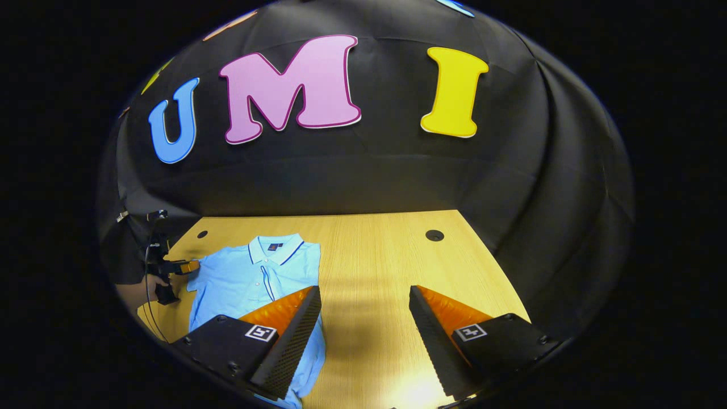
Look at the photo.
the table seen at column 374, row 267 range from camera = 40 cm
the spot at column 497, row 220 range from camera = 62 cm
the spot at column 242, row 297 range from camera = 30 cm
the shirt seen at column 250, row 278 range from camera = 36 cm
